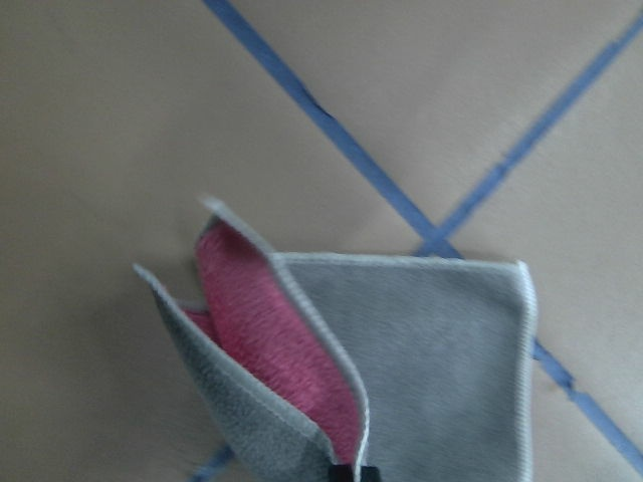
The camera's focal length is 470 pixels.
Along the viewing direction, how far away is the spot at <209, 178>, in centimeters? 23.9
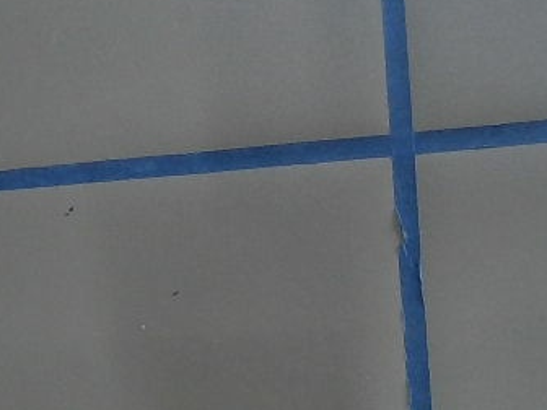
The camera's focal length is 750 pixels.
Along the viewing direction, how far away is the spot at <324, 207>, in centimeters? 34.0
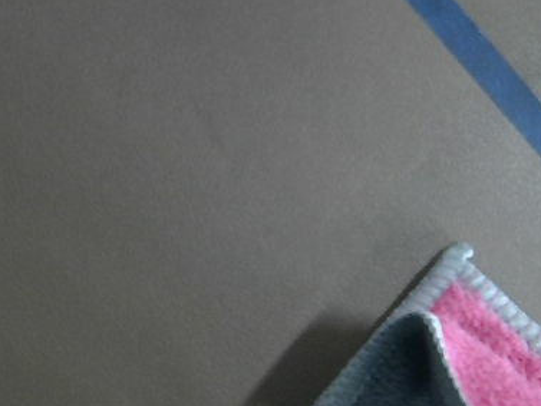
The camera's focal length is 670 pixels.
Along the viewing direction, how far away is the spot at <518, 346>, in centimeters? 18.6
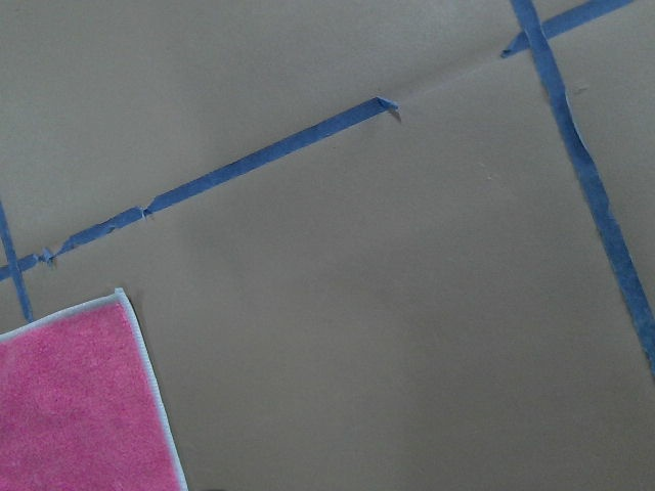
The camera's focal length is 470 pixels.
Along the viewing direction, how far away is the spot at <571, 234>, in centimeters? 25.5
